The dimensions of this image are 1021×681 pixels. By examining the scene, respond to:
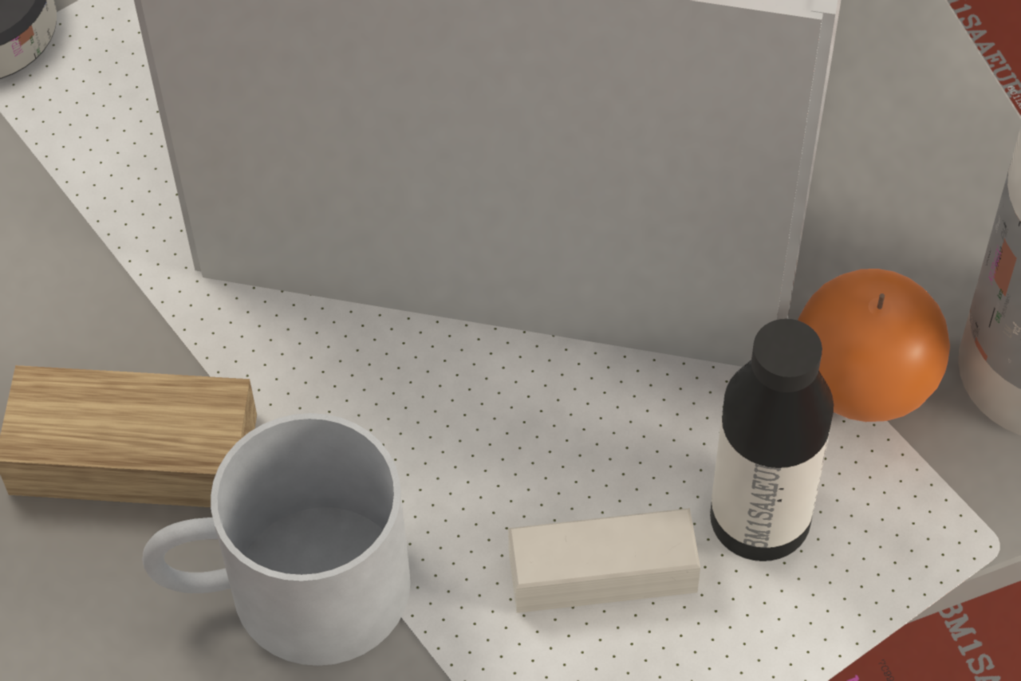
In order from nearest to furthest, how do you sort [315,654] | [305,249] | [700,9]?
1. [700,9]
2. [315,654]
3. [305,249]

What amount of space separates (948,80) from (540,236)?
293mm

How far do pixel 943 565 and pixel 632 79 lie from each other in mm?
297

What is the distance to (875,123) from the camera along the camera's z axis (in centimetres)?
130.4

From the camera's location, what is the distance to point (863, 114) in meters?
1.31

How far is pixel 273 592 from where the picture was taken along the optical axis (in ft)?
3.53

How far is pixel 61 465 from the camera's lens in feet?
3.80

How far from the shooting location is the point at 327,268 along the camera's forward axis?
48.16 inches

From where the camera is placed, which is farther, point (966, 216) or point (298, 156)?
point (966, 216)

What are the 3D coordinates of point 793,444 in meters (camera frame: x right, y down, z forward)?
(0.126, 0.047, 1.069)

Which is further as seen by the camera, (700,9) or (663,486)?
(663,486)

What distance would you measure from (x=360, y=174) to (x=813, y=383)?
24.5cm

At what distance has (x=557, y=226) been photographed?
1149 mm

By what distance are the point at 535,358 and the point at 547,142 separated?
16.6 centimetres

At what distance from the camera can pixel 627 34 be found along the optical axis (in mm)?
1017

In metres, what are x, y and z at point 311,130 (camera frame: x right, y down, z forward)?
(-0.093, -0.099, 1.123)

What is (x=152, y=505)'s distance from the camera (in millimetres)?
1185
